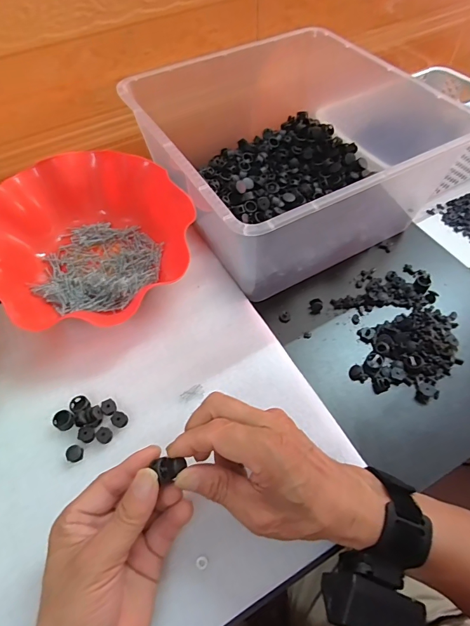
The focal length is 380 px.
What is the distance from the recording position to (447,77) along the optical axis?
73.5cm

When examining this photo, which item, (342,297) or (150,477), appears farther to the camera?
(342,297)

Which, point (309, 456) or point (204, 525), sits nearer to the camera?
point (309, 456)

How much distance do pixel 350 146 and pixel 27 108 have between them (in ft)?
1.34

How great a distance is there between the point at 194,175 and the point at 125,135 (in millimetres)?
230

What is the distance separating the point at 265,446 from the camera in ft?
0.77

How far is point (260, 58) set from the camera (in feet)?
1.77

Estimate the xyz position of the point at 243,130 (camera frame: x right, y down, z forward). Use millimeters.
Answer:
(13, -280, 585)

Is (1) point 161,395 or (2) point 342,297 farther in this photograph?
(2) point 342,297

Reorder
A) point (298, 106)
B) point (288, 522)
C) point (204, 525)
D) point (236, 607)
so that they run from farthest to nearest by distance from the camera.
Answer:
point (298, 106) → point (204, 525) → point (236, 607) → point (288, 522)

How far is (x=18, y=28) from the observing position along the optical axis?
36.4 cm

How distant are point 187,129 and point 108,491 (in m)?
0.46

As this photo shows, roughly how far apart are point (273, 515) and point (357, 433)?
0.14 meters

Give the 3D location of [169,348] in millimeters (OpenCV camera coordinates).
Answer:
(-68, 37, 397)

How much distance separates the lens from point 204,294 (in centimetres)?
42.7

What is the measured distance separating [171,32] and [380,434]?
1.642 feet

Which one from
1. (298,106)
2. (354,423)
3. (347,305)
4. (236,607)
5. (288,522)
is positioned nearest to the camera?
(288,522)

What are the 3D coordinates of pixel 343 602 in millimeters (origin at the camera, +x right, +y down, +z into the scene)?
(72, 191, 253)

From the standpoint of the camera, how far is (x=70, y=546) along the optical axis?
0.810 ft

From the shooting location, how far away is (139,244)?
1.515 feet

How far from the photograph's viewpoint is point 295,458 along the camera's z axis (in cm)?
23.8

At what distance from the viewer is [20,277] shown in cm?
42.3

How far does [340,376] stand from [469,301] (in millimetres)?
182
